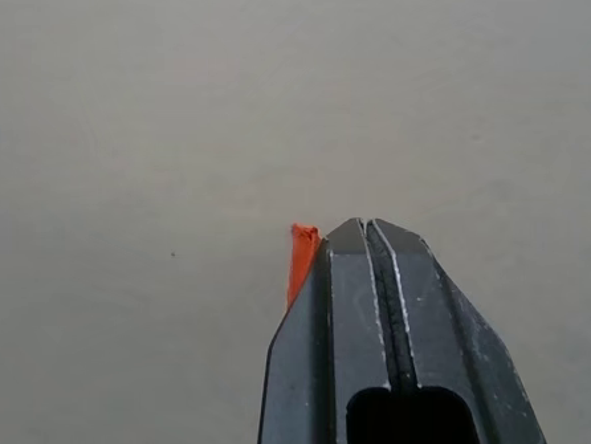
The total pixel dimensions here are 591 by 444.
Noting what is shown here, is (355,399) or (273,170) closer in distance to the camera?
(355,399)

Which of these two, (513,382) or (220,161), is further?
(220,161)

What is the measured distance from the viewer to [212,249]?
0.12 metres

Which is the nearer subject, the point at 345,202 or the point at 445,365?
the point at 445,365

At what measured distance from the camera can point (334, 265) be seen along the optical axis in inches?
2.87

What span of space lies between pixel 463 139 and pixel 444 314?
0.240 feet

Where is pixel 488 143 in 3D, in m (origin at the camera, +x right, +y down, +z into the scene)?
(0.048, -0.020, 0.127)

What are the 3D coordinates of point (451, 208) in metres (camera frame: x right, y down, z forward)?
(0.035, -0.003, 0.115)

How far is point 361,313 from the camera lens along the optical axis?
0.07 meters

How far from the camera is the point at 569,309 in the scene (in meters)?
0.10

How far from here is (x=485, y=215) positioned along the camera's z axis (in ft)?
0.38

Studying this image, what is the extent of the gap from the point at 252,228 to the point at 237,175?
0.041ft

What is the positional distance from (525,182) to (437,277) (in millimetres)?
63

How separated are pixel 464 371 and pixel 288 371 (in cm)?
2.1

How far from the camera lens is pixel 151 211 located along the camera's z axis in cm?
11.7

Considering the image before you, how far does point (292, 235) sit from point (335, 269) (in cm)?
3.8

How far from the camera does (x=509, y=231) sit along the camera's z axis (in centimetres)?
11.3

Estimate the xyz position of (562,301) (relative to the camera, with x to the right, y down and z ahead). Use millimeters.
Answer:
(54, 16, 104)

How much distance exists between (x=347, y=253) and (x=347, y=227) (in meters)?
0.01

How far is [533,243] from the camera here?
11.1cm

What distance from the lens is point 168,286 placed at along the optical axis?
0.378ft
